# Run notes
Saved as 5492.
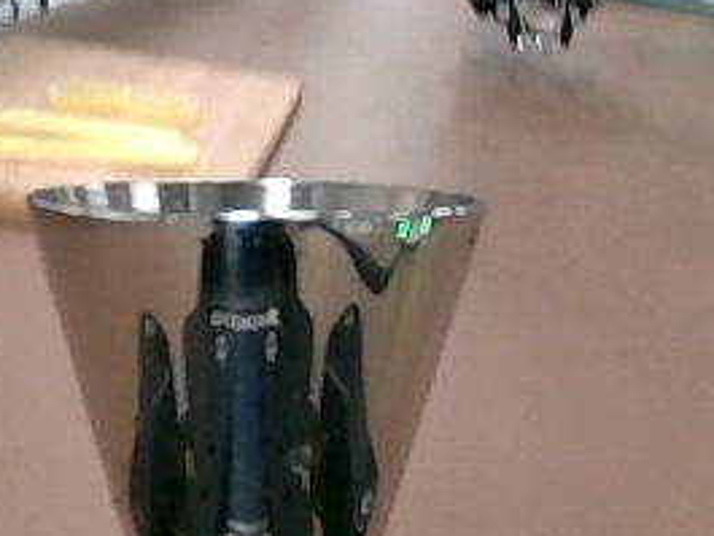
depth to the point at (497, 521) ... 0.370 metres.
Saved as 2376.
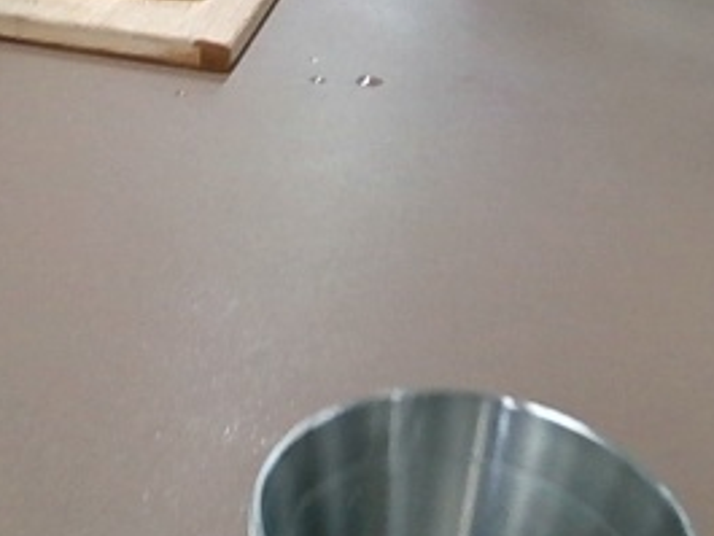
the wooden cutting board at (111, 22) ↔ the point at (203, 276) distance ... 0.238 metres.
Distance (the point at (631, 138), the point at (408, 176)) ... 0.150 metres.
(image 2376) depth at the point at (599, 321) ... 0.386 metres.
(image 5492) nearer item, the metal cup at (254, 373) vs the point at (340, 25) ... The metal cup at (254, 373).
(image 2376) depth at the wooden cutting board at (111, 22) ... 0.556 metres.
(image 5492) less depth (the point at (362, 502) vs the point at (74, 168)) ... The point at (362, 502).
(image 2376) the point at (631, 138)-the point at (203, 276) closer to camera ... The point at (203, 276).
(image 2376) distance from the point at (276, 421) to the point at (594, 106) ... 0.351 metres.
